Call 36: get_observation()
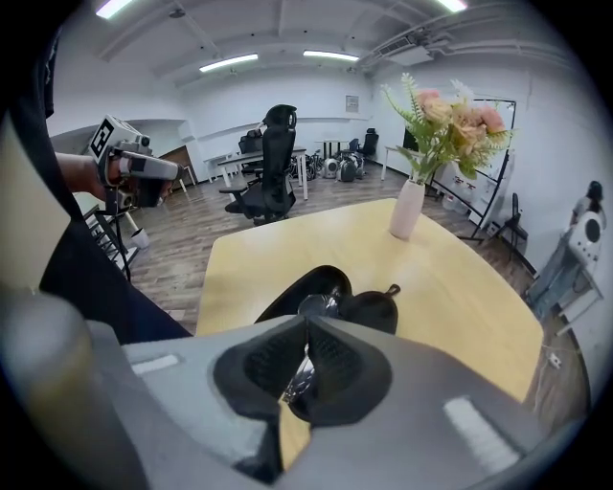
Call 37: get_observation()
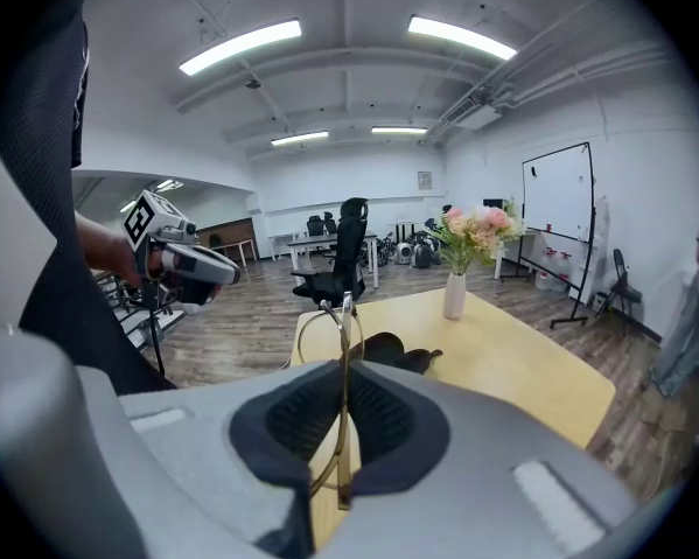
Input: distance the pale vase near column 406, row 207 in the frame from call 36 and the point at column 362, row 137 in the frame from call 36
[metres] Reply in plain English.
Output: Estimated: 5.66 meters.
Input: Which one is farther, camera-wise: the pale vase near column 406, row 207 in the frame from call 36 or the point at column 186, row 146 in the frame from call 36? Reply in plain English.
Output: I think the point at column 186, row 146 in the frame from call 36.
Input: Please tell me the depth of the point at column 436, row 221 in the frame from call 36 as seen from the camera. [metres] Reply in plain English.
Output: Close to 1.68 meters.
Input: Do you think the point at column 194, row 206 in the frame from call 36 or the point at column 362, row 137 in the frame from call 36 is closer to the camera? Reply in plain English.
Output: The point at column 194, row 206 in the frame from call 36, by the look of it.
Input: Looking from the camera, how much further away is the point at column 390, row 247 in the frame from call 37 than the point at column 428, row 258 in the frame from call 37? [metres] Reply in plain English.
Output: By about 0.87 meters.
